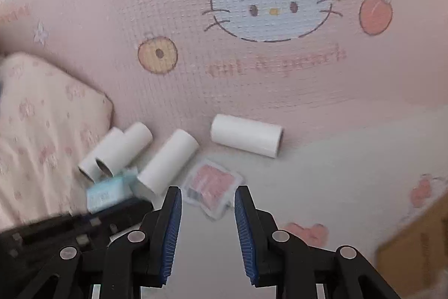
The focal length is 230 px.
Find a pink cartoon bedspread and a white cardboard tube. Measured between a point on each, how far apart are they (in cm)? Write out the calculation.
Pink cartoon bedspread: at (336, 12), depth ≈ 26.5 cm
White cardboard tube: at (257, 137), depth ≈ 28.5 cm
Gap across the image ≈ 22.2 cm
Depth gap = 28.5 - 26.5 = 2.0 cm
Distance = √(gap across the image² + depth gap²) = √(22.2² + 2.0²) = 22.3 cm
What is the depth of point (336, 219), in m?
0.194
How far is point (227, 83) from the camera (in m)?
0.338
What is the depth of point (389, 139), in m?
0.223
